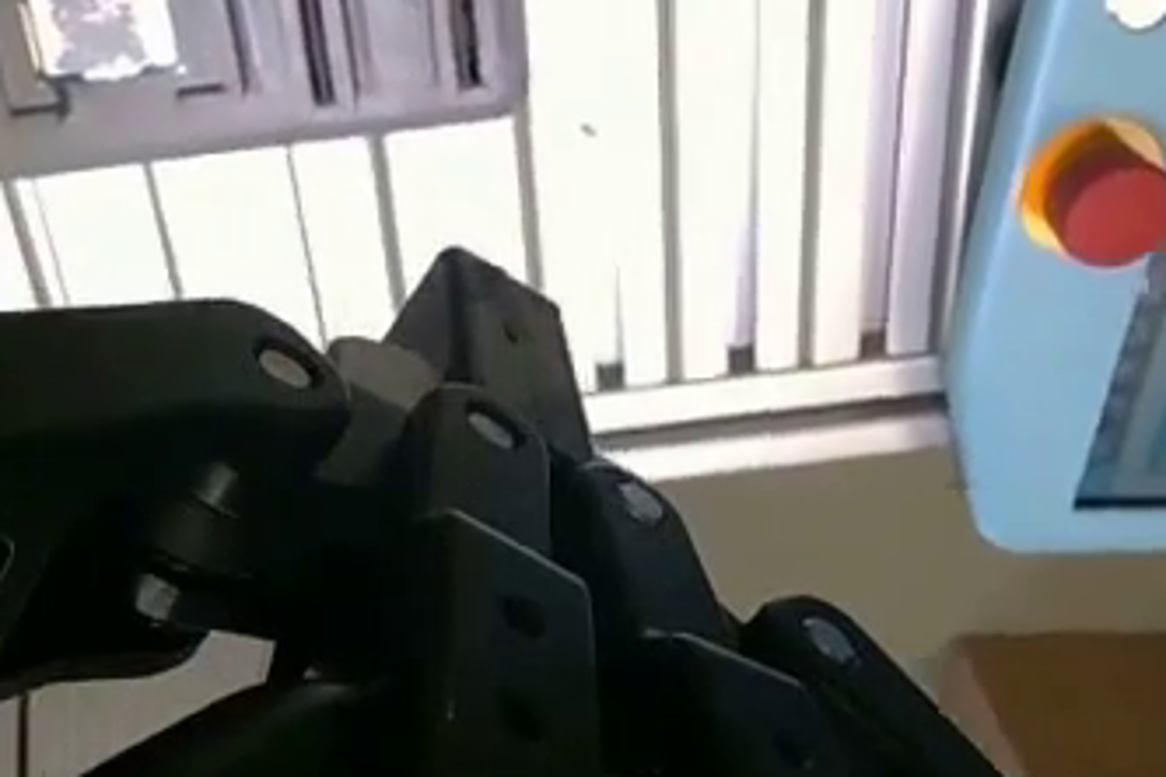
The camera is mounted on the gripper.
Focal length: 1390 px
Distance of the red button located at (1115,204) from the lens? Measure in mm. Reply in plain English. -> The red button located at (1115,204) is at a depth of 335 mm.
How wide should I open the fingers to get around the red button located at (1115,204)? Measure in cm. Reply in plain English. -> The real-world width of the red button located at (1115,204) is close to 2.9 cm.
